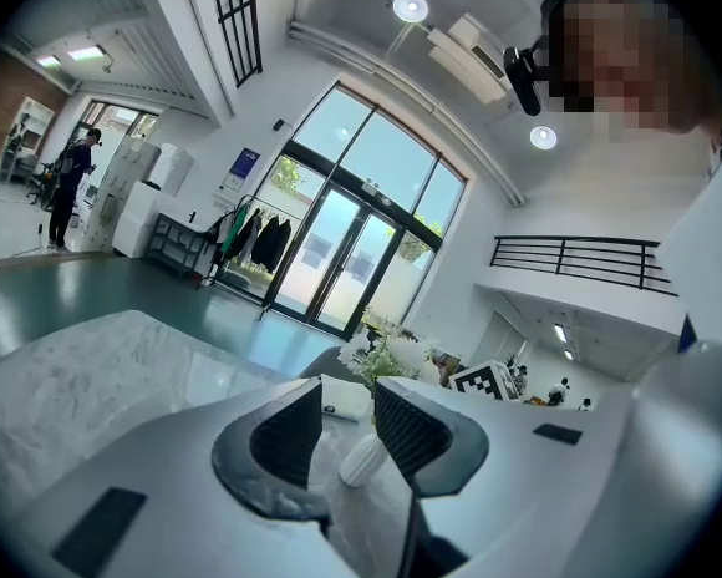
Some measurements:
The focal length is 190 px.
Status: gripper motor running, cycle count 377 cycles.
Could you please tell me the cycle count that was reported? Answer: 377 cycles.
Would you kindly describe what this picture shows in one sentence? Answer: A wide-angle view past a gripper's two dark jaws shows a flower arrangement on a marbled table in a bright, high-ceilinged room with tall glass doors, hanging clothes and a few people in the background.
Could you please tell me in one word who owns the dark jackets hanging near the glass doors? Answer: Unknown
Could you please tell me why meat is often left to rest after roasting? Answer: Resting lets the juices settle back through the meat, so it stays moister when sliced.
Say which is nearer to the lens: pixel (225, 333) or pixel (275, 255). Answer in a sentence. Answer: The closer one is pixel (225, 333).
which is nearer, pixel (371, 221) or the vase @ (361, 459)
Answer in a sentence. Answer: The vase @ (361, 459) is the nearer one.
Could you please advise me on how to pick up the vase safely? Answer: Grip it gently around its body and keep it upright so that it doesn't tip or break.
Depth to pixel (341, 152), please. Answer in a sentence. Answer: It's about 3.00m away.
